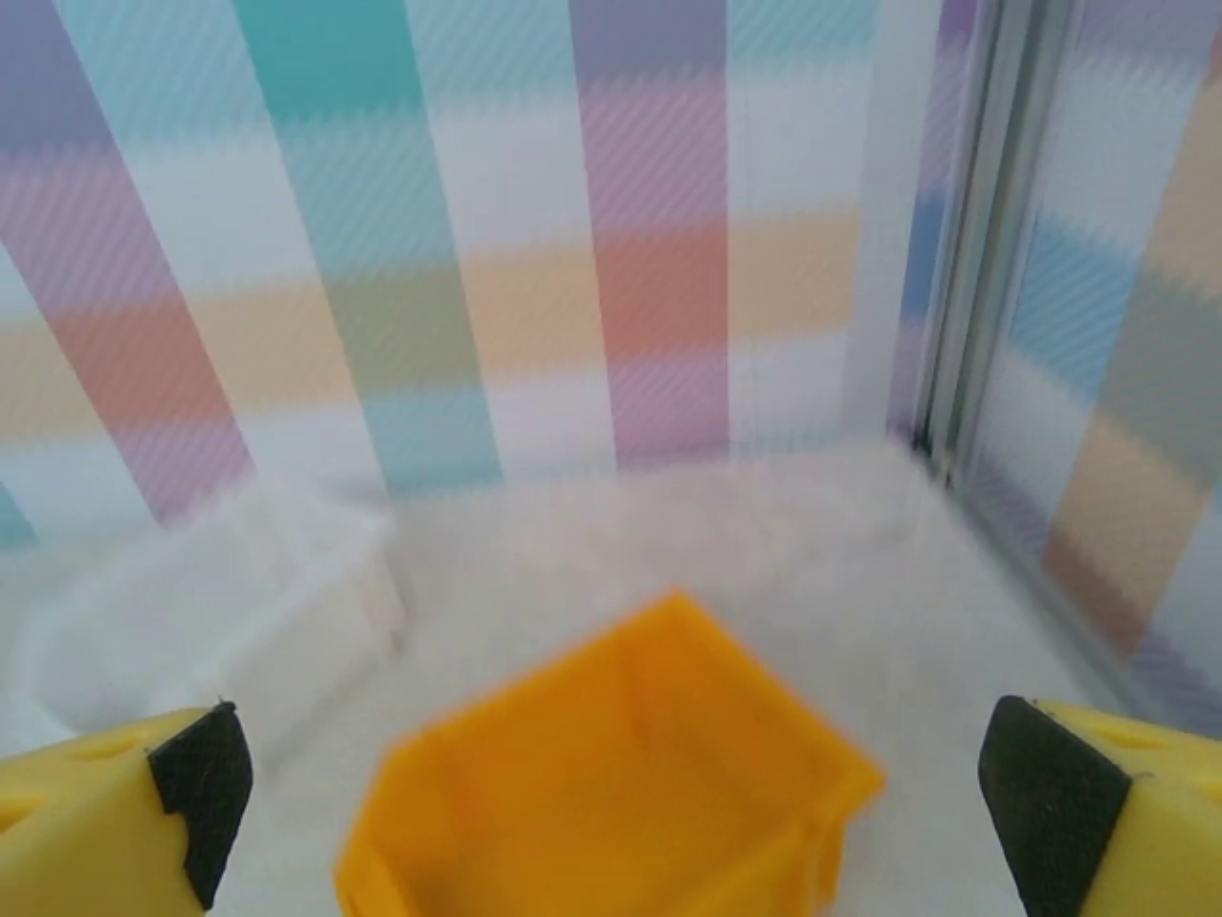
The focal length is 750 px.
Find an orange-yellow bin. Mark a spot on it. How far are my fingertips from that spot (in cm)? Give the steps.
Where the fingertips would meet: pixel (614, 744), depth ≈ 9.3 cm
Orange-yellow bin: pixel (646, 778), depth ≈ 34.7 cm
Ahead = object depth − fingertip depth = 34.7 − 9.3 = 25.4 cm
Right of the fingertips ≈ 1.9 cm
Down from the fingertips ≈ 11.2 cm
Distance = √(ahead² + right² + down²) = √(25.4² + 1.9² + 11.2²) = 27.8 cm
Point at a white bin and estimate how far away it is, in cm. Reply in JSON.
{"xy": [312, 616], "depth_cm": 37.1}
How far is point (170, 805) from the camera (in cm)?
7.8
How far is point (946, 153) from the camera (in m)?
0.477
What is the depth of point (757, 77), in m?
0.439
